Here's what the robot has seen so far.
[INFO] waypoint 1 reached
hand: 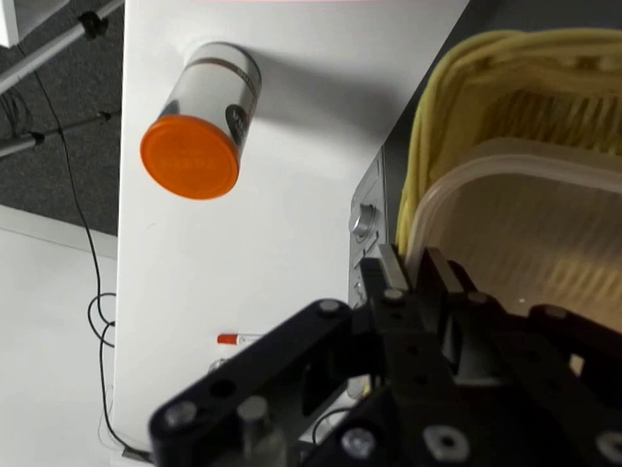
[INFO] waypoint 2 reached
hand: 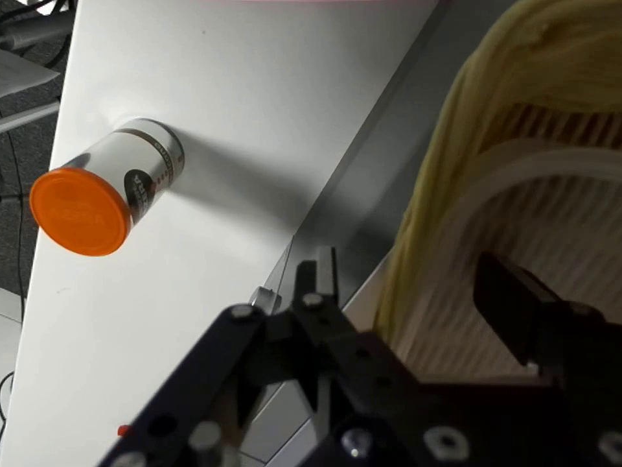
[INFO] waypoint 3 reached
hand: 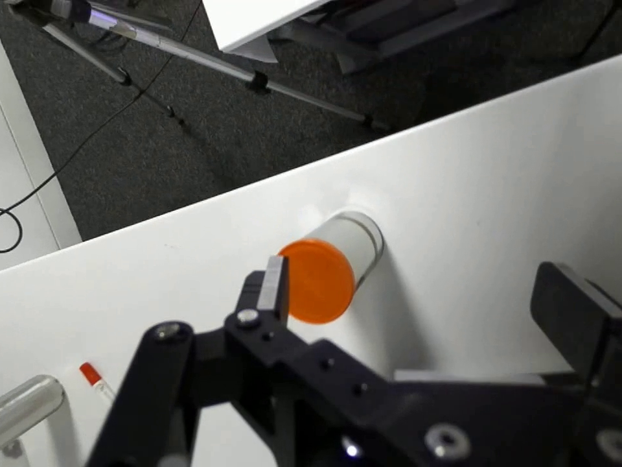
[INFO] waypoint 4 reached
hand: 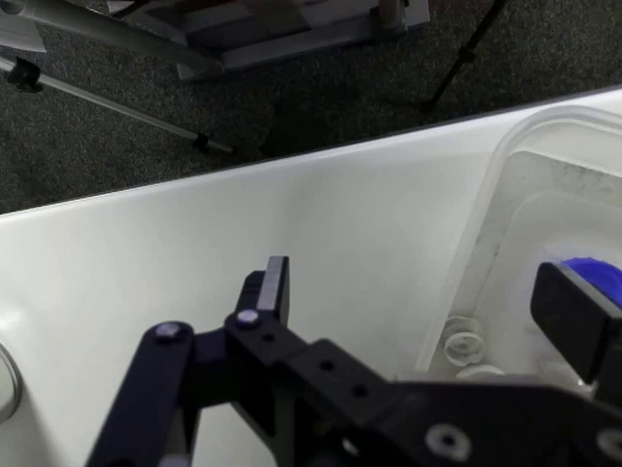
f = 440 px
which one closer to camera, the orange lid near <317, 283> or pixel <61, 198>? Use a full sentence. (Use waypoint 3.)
Of the two, the orange lid near <317, 283> and pixel <61, 198>, the one nearest the camera is the orange lid near <317, 283>.
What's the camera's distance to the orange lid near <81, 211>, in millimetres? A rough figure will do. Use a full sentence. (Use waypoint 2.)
The depth of the orange lid near <81, 211> is 340 mm.
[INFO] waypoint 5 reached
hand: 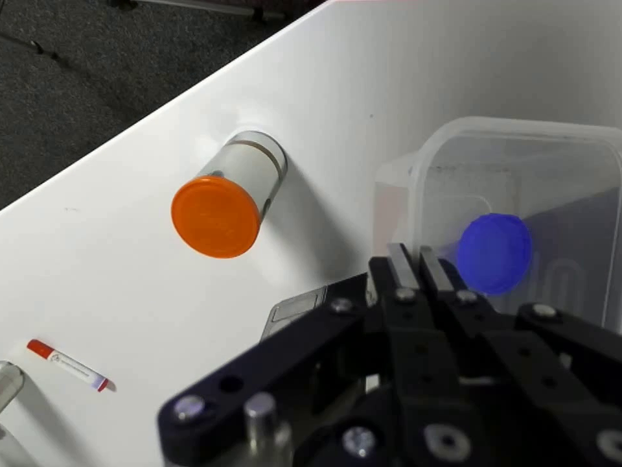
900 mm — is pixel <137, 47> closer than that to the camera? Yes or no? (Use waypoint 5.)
no
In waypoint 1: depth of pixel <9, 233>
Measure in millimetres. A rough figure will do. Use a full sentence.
Judging by eye, pixel <9, 233> is 1899 mm from the camera.
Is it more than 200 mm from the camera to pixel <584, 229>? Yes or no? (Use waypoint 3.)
yes
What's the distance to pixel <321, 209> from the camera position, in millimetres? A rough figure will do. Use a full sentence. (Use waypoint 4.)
The z-distance from the camera to pixel <321, 209> is 230 mm.
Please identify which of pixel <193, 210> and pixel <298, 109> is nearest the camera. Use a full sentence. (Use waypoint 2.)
Between pixel <193, 210> and pixel <298, 109>, the lens is nearest to pixel <298, 109>.
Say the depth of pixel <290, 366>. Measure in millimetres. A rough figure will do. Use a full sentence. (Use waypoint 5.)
The z-distance from the camera to pixel <290, 366> is 100 mm.
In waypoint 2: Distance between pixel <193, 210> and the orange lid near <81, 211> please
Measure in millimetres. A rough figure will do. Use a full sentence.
Pixel <193, 210> and the orange lid near <81, 211> are 153 mm apart.
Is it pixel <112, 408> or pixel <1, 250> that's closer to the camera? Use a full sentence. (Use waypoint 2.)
Comparing pixel <112, 408> and pixel <1, 250>, the smaller distance from the camera belongs to pixel <112, 408>.
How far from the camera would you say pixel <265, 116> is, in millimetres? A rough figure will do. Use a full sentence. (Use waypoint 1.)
The distance between the lens and pixel <265, 116> is 460 mm.
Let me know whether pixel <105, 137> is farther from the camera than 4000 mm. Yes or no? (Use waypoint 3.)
no
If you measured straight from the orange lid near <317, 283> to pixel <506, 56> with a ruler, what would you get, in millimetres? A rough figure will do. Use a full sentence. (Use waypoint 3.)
From the orange lid near <317, 283> to pixel <506, 56> it is 1093 mm.
